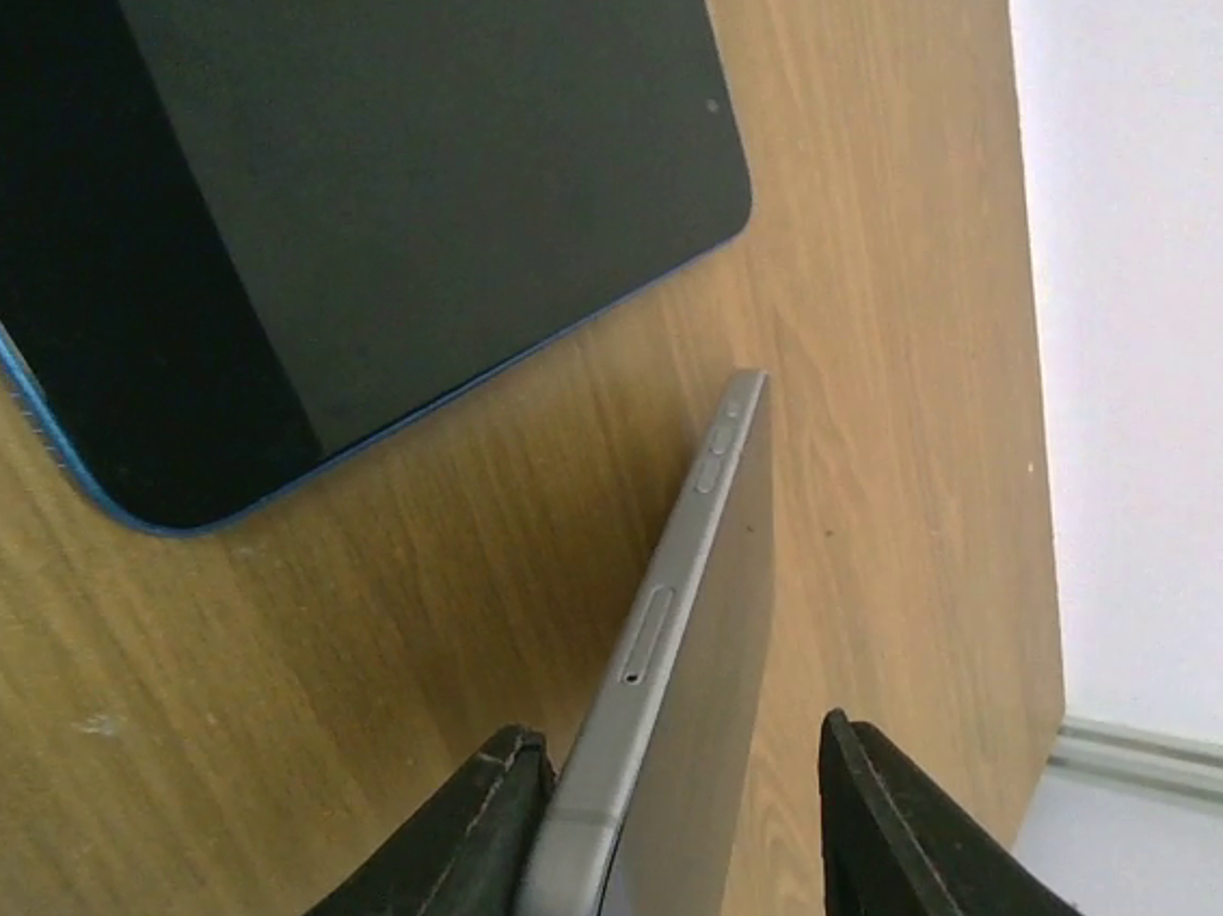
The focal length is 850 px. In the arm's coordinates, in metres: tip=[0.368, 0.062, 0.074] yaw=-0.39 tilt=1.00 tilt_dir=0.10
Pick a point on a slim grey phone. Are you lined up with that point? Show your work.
Slim grey phone: at (616, 914)
Going straight down, the gripper lands at: (368, 681)
Error right in the image: about -0.019 m (measured parallel to the ground, though from here the point appears right of the landing spot)
Error up in the image: about -0.006 m
Image right, in the arm's axes = (cos(yaw), sin(yaw)) = (cos(-0.39), sin(-0.39)) = (0.925, -0.380)
Image up, in the arm's axes = (-sin(yaw), cos(yaw)) = (0.380, 0.925)
Move = error right * image right + error up * image up = -0.019 * (0.925, -0.380) + (-0.006) * (0.380, 0.925) = (-0.020, 0.002) m
New position = tip + move = (0.368, 0.062) + (-0.020, 0.002) = (0.348, 0.064) m
Length of the move = sqrt((-0.020)^2 + 0.002^2) = 0.02010 m
Lined up (within 0.02 m)? 0.02010 >= 0.02, so no
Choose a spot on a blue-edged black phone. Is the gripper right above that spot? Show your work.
Blue-edged black phone: at (307, 195)
Going straight down, the gripper lands at: (368, 681)
Error right in the image: about -0.013 m
Error up in the image: about 0.071 m
Image right, in the arm's axes = (cos(yaw), sin(yaw)) = (cos(-0.39), sin(-0.39)) = (0.925, -0.380)
Image up, in the arm's axes = (-sin(yaw), cos(yaw)) = (0.380, 0.925)
Move = error right * image right + error up * image up = -0.013 * (0.925, -0.380) + 0.071 * (0.380, 0.925) = (0.015, 0.071) m
New position = tip + move = (0.368, 0.062) + (0.015, 0.071) = (0.383, 0.133) m
Length of the move = sqrt(0.015^2 + 0.071^2) = 0.073 m
Lined up (within 0.02 m)? 0.073 >= 0.02, so no
